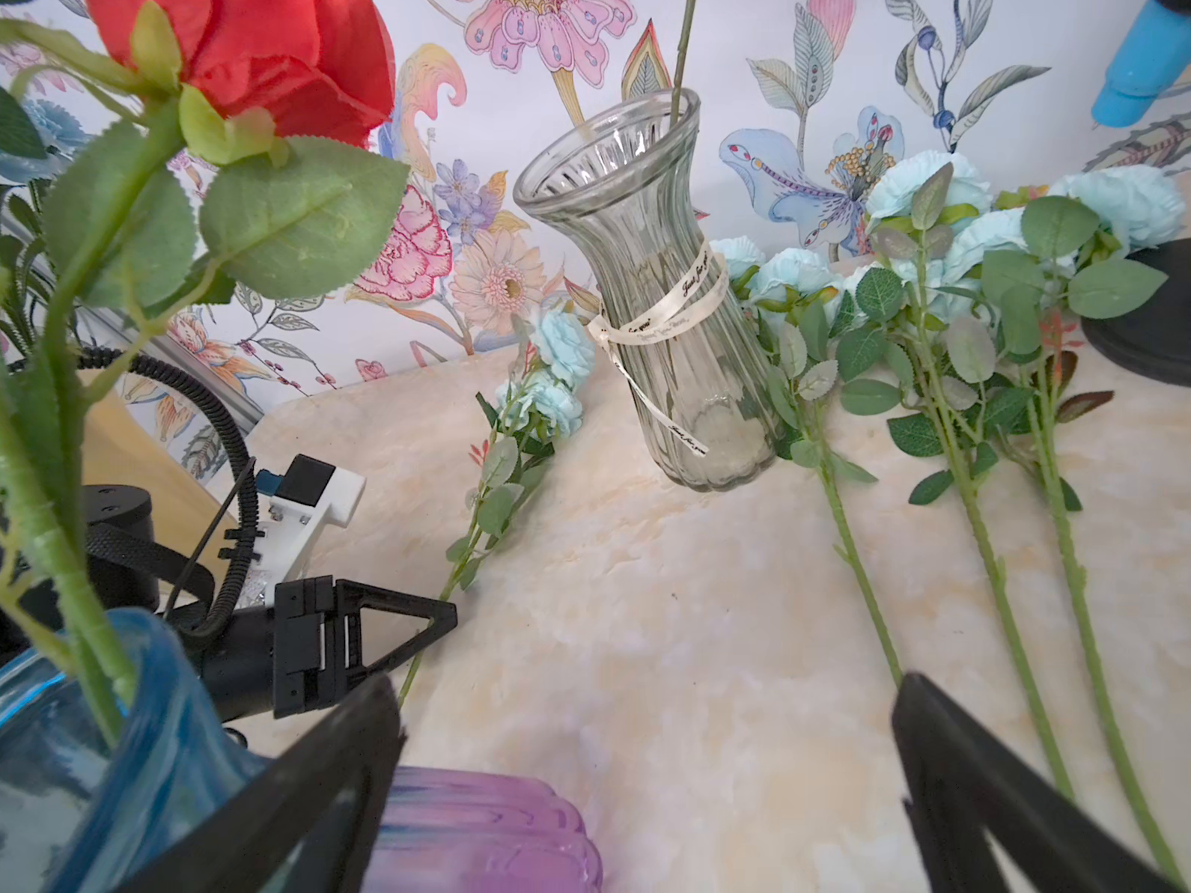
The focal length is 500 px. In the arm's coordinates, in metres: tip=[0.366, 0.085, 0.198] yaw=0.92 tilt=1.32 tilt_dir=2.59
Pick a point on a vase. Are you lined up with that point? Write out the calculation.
Vase: pixel (479, 835)
Spot straight below the gripper: (813, 881)
Offset right in the picture ≈ -0.105 m
Offset up in the picture ≈ 0.006 m
Picture right, in the arm's axes = (cos(yaw), sin(yaw)) = (cos(0.92), sin(0.92)) = (0.606, 0.796)
Picture up, in the arm's axes = (-sin(yaw), cos(yaw)) = (-0.796, 0.606)
Move = offset right · picture right + offset up · picture up = -0.105 · (0.606, 0.796) + 0.006 · (-0.796, 0.606) = (-0.068, -0.080) m
Target = tip + move = (0.366, 0.085) + (-0.068, -0.080) = (0.298, 0.005) m
Length of the move = √((-0.068)² + (-0.080)²) = 0.105 m
Lined up (within 0.02 m)? 0.105 ≥ 0.02, so no
